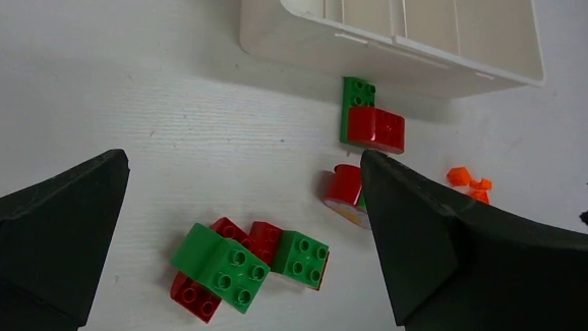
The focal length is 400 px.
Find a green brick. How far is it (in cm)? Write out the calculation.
Location: (299, 259)
Edge pixels: (278, 248), (323, 268)
Size in pixels = sqrt((323 - 278)**2 + (268 - 248)**2) = 49 px
Actual size ~ 3.6 cm
Distance = focal length * actual size / size in pixels = 400 * 3.6 / 49 = 29.4 cm
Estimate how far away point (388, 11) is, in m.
0.336
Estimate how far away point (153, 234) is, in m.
0.276
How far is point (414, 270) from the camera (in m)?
0.104
